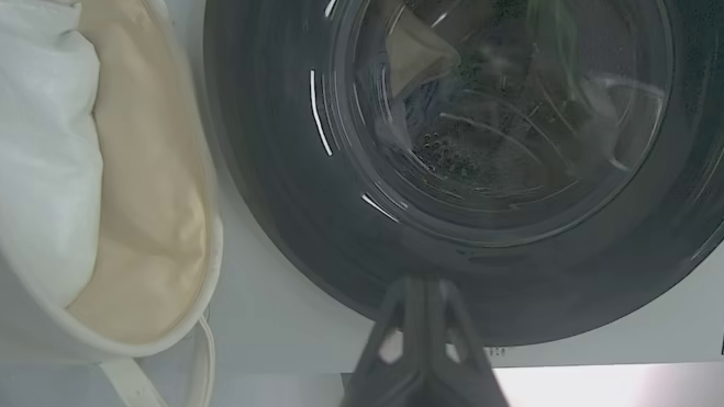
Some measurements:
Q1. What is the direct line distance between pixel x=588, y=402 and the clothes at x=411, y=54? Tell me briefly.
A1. Straight line: 153.4 cm.

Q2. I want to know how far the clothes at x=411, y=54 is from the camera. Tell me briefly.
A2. Close to 59.1 cm.

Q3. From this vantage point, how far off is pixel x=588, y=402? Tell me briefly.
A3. 168.0 cm.

